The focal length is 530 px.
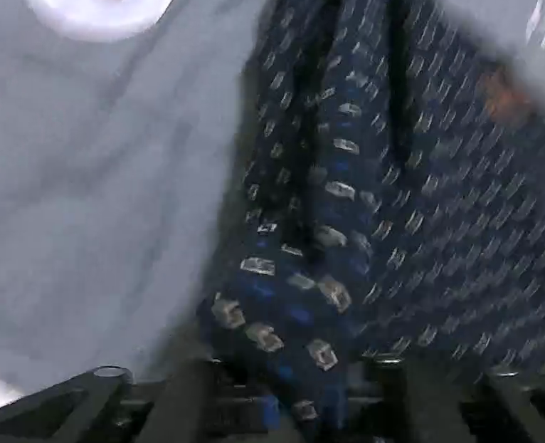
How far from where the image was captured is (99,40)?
214 mm

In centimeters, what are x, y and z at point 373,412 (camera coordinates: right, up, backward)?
(2.0, -3.8, -10.0)

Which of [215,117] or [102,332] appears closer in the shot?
[102,332]

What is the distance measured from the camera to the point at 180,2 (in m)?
0.243

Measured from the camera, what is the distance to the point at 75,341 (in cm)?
18.3

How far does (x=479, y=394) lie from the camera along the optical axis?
88mm

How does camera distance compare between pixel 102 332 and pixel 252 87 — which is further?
pixel 252 87

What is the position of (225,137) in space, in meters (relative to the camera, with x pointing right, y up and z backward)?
(-0.021, 0.037, -0.234)

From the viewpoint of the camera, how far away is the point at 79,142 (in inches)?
7.84

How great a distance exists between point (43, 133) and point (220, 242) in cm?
8.4

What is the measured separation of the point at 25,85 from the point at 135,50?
0.174ft

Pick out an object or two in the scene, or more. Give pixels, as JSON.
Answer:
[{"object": "navy patterned garment", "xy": [363, 176]}]

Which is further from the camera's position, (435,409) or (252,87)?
(252,87)

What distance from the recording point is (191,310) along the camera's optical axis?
207mm

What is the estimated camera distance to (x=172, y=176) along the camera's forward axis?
0.711 ft

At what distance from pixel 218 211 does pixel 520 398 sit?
0.524 feet

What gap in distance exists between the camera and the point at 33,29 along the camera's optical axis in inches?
7.87

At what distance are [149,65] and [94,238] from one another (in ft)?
0.266
